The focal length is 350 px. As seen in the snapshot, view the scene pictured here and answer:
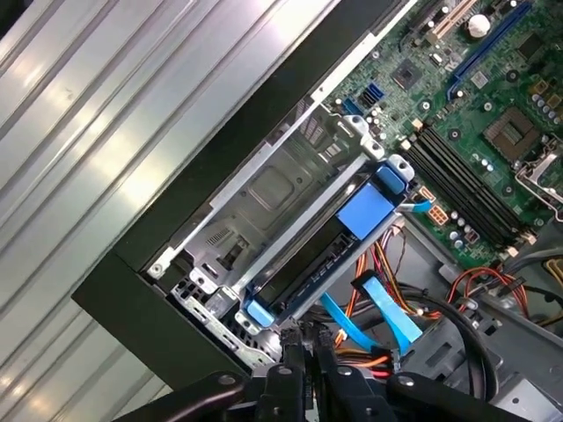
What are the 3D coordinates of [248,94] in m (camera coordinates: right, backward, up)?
(-0.033, -0.344, 0.120)

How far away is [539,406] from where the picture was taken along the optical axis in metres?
0.198

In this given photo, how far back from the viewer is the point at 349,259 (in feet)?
0.681

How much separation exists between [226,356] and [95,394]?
27.8 cm

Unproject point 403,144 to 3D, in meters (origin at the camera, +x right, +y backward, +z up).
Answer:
(0.109, -0.311, 0.063)

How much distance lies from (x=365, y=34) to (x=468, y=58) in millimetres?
210

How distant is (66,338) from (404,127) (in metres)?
0.410

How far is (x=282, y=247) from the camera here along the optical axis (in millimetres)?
204

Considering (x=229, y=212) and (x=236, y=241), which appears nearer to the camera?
(x=236, y=241)

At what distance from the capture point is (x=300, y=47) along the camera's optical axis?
0.172m

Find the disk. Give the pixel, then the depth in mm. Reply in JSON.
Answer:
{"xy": [303, 265], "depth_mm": 203}

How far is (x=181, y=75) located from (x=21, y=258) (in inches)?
9.98

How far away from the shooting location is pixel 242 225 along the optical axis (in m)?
0.354

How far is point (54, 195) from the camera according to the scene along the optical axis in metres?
0.356

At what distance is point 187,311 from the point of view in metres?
0.192

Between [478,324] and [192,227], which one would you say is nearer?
[192,227]

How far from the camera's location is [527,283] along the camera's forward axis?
35.4cm

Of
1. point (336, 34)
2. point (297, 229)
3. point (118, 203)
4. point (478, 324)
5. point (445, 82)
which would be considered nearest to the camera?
point (336, 34)
